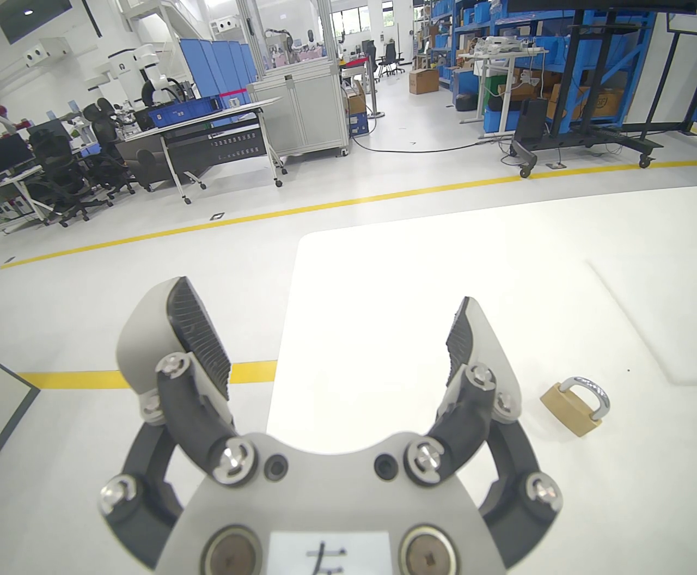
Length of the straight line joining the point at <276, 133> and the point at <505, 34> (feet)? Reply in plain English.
Estimated: 10.2 ft.
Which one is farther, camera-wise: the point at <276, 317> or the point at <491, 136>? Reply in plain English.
The point at <491, 136>, it's more distant.
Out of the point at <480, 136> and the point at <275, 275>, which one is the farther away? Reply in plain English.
It would be the point at <480, 136>.
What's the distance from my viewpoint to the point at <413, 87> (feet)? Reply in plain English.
About 17.8 ft from the camera.
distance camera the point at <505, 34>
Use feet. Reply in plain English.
It's 9.6 ft away.
